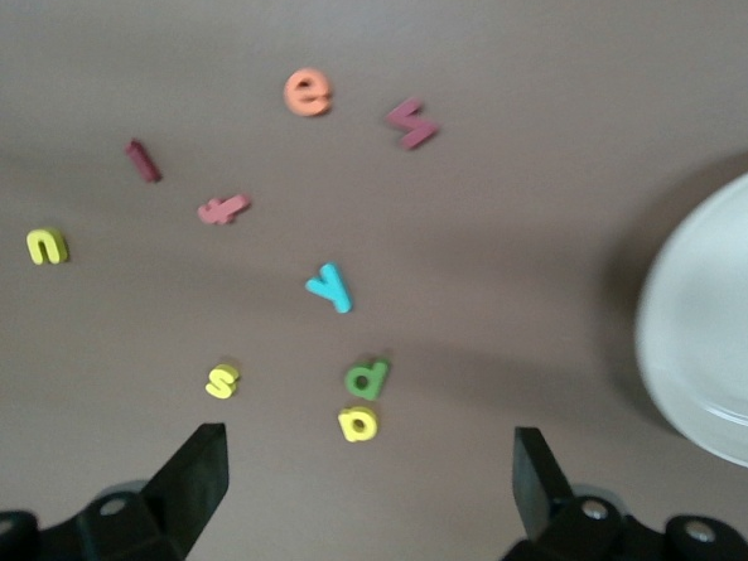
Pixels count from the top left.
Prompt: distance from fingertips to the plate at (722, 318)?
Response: 9.6 in away.

